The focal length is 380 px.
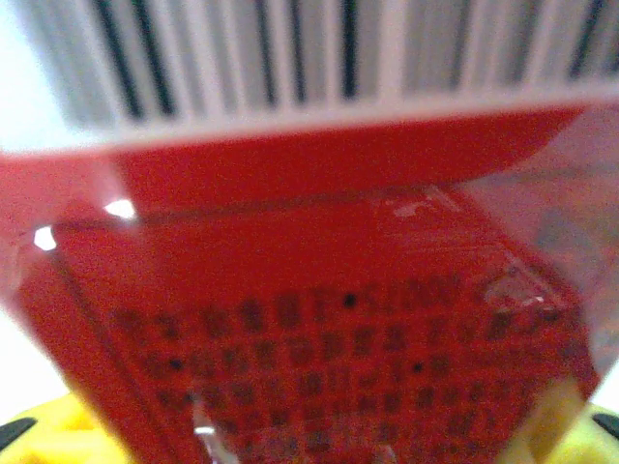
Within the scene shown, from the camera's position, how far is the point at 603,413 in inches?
2.47

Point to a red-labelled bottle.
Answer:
(309, 291)

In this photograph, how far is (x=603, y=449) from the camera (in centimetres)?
5.4

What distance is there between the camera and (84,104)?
0.519ft

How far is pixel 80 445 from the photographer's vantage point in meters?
0.057
